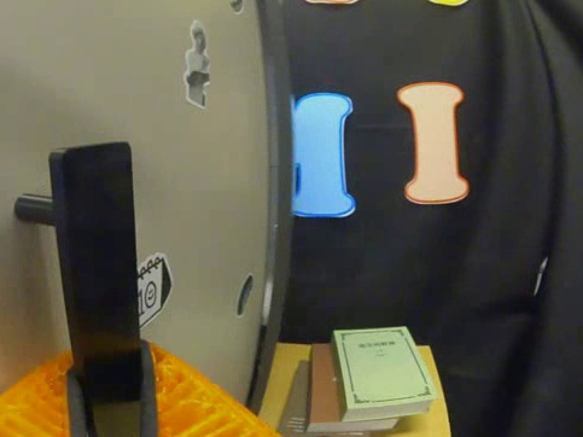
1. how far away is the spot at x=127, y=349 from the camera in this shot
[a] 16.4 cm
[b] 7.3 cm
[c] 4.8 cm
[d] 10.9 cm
d
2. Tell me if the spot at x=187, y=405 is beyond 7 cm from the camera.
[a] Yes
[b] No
a
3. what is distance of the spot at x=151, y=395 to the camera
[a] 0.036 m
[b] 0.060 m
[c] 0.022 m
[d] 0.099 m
d
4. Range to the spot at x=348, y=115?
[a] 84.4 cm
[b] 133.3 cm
a
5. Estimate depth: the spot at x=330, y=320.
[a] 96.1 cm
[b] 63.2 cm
a
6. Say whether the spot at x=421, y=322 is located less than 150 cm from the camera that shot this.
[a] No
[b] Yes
b
